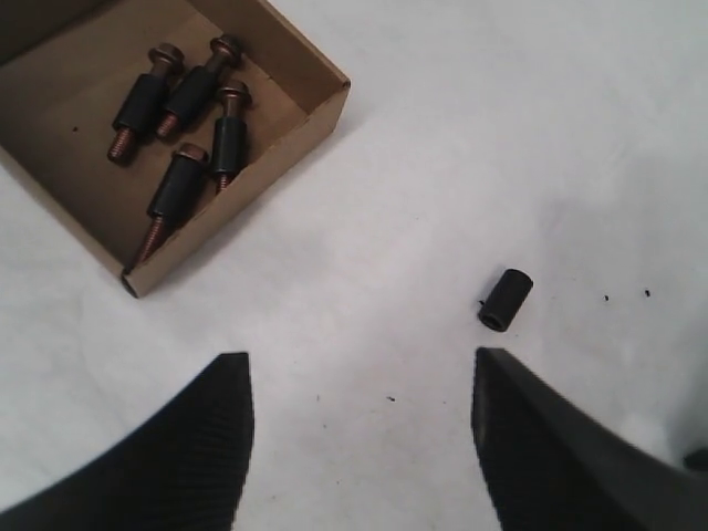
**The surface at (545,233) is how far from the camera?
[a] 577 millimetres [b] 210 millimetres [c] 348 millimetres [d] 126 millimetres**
[c]

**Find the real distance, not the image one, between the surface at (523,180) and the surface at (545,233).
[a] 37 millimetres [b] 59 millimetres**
[a]

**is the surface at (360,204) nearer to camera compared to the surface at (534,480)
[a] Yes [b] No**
[b]

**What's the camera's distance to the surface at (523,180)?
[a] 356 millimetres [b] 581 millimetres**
[a]

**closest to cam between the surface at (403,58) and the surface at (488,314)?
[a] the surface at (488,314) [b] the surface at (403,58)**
[a]

